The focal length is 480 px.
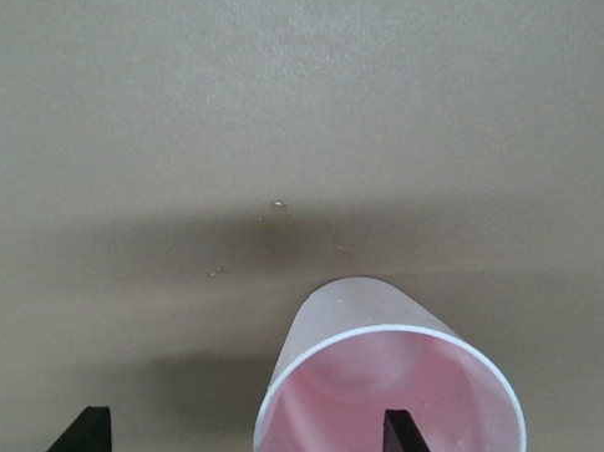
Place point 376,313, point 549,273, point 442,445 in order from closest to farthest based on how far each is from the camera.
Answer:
point 376,313, point 442,445, point 549,273

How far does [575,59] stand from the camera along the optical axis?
197 mm

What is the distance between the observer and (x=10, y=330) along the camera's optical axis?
0.210 metres

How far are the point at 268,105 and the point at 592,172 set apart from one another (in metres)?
0.137

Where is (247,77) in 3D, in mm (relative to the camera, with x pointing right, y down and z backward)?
(-22, -59, -194)

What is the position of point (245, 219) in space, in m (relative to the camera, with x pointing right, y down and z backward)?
(-0.024, -0.003, -0.204)

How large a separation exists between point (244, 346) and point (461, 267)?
0.332ft

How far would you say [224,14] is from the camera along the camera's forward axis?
0.189 meters

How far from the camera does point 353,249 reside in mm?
208

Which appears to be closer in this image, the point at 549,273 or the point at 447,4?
the point at 447,4

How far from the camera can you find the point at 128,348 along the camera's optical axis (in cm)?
21.3

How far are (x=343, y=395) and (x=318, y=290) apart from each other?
5.0 cm

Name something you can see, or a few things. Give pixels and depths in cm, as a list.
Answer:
- pink cup (356, 440): 19.0 cm

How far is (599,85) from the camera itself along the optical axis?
199 mm

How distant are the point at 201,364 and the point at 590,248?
6.99 inches

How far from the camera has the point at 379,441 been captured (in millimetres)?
190

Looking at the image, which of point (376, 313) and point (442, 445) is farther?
point (442, 445)

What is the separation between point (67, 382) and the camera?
0.215m
